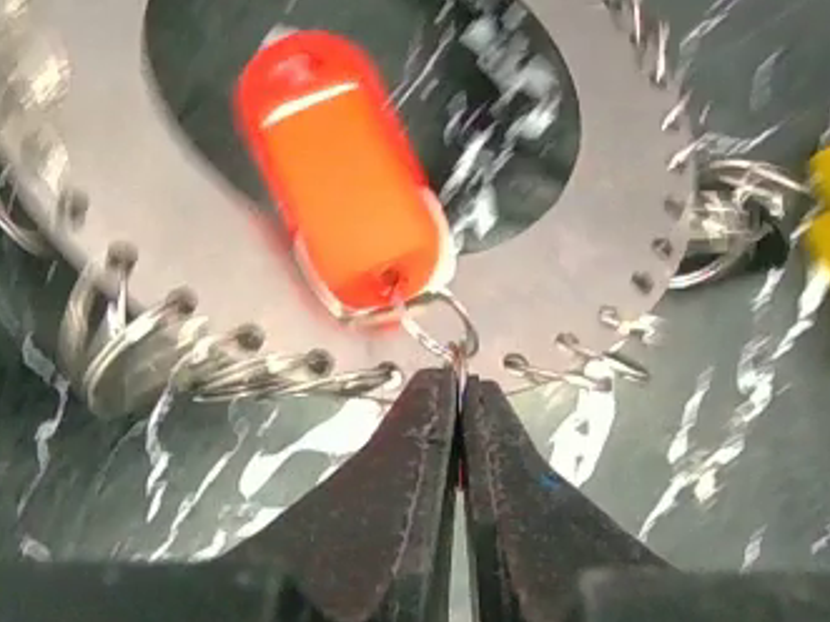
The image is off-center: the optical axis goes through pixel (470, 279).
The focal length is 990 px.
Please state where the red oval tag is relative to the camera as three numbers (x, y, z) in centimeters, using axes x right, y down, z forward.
[-2.4, -2.0, 17.9]

